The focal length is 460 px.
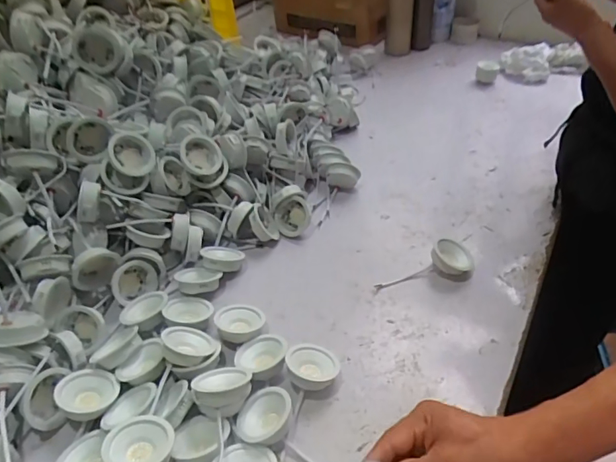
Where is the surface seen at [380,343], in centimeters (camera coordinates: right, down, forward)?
(10.4, 16.0, 65.4)

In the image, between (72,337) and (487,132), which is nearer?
(72,337)

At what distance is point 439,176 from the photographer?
0.946m

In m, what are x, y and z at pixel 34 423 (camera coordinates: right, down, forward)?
(-0.332, 0.234, 0.582)

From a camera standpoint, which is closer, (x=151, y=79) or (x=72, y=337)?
(x=72, y=337)

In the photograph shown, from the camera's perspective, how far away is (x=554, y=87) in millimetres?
1172

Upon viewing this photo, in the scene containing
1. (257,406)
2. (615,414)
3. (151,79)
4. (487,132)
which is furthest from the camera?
(487,132)

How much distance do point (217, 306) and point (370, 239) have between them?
28.4 cm

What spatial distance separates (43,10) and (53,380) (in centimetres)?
63.9

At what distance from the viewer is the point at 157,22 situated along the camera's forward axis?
1.048 meters

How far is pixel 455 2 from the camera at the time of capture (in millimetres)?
1346

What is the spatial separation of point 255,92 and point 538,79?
74.8cm

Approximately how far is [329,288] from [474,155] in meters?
0.476

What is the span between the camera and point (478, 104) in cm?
115.9

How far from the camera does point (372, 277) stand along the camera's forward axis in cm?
74.0

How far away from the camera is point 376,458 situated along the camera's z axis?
0.353m

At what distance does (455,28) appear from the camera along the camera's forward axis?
140.7 cm

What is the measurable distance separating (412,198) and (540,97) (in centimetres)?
52.7

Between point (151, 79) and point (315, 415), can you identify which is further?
point (151, 79)

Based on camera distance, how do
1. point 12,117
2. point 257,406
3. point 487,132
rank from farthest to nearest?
1. point 487,132
2. point 12,117
3. point 257,406

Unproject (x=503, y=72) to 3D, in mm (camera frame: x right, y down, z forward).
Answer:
(520, -421, 1207)

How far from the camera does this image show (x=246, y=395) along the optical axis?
1.844ft

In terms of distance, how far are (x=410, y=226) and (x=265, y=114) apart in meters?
0.367
